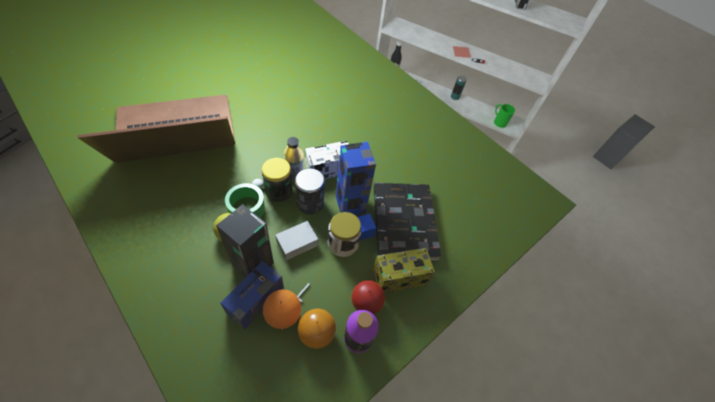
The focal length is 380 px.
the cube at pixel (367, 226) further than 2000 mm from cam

No

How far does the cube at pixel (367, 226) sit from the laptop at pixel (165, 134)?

Just about 554 mm.

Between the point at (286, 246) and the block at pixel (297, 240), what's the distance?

About 30 mm.

